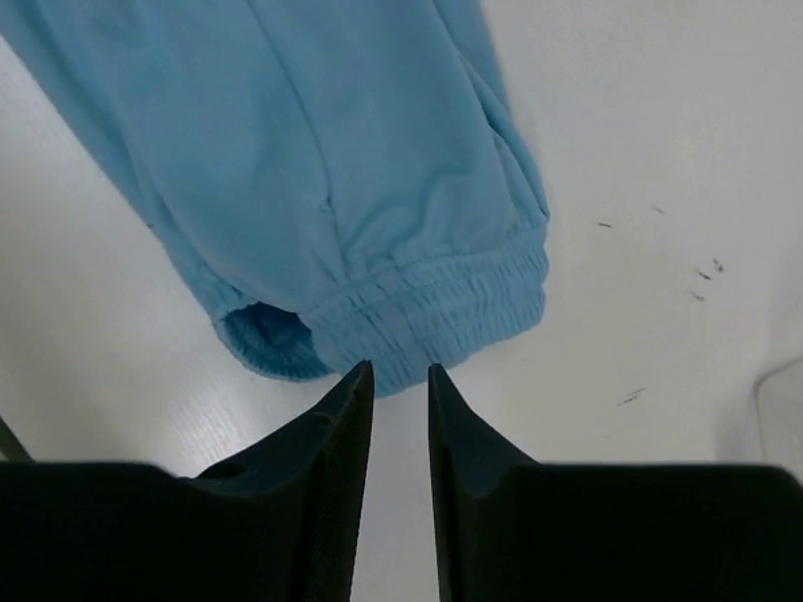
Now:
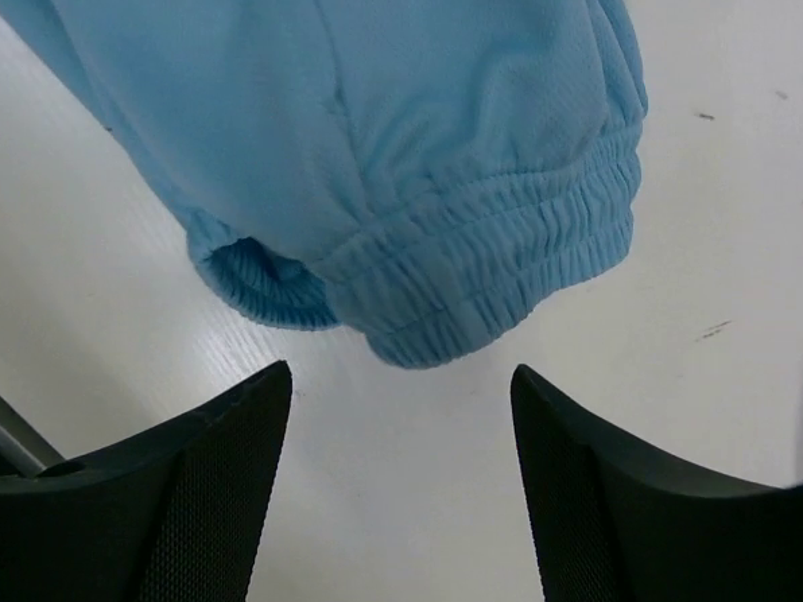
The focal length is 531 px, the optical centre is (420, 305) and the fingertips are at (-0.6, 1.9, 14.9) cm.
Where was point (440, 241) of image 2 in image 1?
[397, 301]
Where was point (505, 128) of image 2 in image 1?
[443, 225]
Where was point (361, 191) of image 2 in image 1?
[341, 265]
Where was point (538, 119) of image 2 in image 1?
[466, 219]
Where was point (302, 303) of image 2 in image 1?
[289, 362]
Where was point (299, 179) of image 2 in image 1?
[298, 256]
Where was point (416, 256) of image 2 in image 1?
[380, 311]
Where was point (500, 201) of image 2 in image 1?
[440, 274]
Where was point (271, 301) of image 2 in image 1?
[266, 357]
